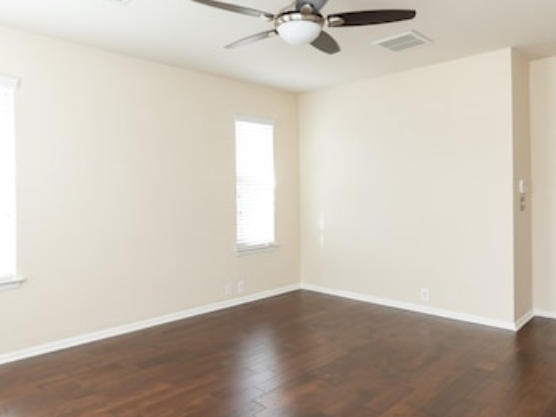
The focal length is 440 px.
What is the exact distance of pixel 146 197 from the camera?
4.56 m

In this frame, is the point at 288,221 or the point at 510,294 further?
the point at 288,221

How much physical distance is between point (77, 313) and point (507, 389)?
360 centimetres

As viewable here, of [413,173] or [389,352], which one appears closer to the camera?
[389,352]

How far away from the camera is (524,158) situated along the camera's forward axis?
15.1 feet

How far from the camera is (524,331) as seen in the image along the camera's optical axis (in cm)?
430

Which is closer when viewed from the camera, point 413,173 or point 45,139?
point 45,139

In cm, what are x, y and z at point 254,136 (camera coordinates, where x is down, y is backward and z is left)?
(-95, -571, 30)

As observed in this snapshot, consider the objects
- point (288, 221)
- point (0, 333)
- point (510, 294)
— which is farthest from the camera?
point (288, 221)

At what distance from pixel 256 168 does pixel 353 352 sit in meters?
2.78

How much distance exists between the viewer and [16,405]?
2.95 metres

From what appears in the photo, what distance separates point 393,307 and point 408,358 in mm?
1616

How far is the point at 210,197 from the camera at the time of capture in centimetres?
514

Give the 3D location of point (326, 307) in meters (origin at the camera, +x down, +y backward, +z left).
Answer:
(1.17, -5.27, -0.58)

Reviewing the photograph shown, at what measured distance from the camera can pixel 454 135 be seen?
4.72 m

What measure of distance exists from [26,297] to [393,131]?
418 cm

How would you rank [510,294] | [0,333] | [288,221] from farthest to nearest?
[288,221] > [510,294] > [0,333]

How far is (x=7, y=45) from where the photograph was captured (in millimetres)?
3601

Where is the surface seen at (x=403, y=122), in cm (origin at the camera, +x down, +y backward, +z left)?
(-103, -514, -148)

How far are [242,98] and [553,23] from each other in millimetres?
3323

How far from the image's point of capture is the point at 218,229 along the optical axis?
17.1 ft

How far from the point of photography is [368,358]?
3.67 meters

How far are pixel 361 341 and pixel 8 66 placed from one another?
3.90 m
